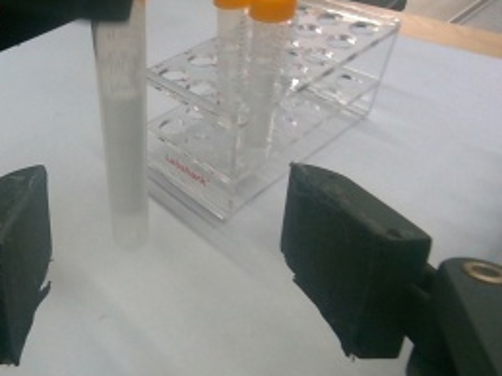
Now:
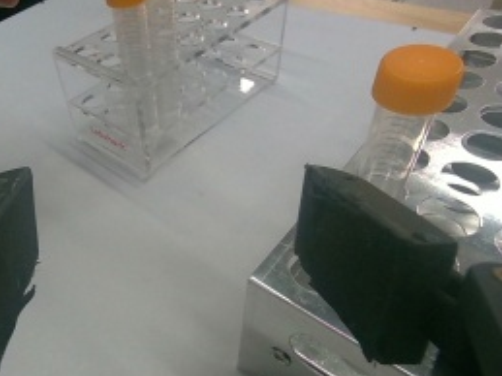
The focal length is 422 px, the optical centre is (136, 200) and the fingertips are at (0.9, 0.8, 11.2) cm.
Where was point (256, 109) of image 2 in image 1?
[346, 148]
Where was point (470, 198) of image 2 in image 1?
out of view
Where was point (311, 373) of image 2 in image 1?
out of view
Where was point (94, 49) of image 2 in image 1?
[180, 72]
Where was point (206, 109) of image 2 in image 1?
[297, 147]
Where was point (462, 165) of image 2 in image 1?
out of view
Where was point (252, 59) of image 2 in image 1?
[347, 92]
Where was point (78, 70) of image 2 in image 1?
[163, 95]
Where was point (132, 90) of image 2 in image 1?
[224, 123]
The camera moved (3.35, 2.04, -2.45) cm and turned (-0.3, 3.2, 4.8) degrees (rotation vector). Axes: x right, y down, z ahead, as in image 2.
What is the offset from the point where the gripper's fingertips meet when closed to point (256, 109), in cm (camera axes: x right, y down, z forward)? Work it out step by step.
Same point in image 1: (346, 148)
Lens distortion: small
With the camera's turn undone = (346, 148) rotated by (0.3, -3.2, -4.8) degrees = (313, 131)
Parallax in x = 313 - 256 = 57 px
Pixels from centre = 313 - 136 = 177 px
Depth = (focal length * move right - pixels from centre * move ahead) / parallax = (422 * 3.35 - 177 * (-2.45)) / 57 = (1413.7 - (-433.65)) / 57 = 1847.35 / 57 = 32.4 cm
Right of the camera = (x - centre x) * depth / focal length = (256 - 136) * 32.4 / 422 = 9.2 cm
Down from the camera = (y - centre y) * depth / focal length = (109 - 200) * 32.4 / 422 = -7.0 cm
From the fingertips = (right, down, depth) - fingertips = (9.2, -7.0, 32.4) - (0.9, 0.8, 11.2) = (8.3, -7.8, 21.2) cm
Would the fingertips close on that exact spot? no
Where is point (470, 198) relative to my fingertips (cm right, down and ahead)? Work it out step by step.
Same point in image 1: out of view, so can't triangulate
Depth ~ 15.0 cm
Right of the camera = (x - centre x) * depth / focal length = (470 - 136) * 15.0 / 422 = 11.9 cm
Down from the camera = (y - centre y) * depth / focal length = (198 - 200) * 15.0 / 422 = -0.1 cm
From the fingertips = (right, down, depth) - fingertips = (11.9, -0.1, 15.0) - (0.9, 0.8, 11.2) = (11.0, -0.9, 3.8) cm
Would the fingertips close on that exact spot? no
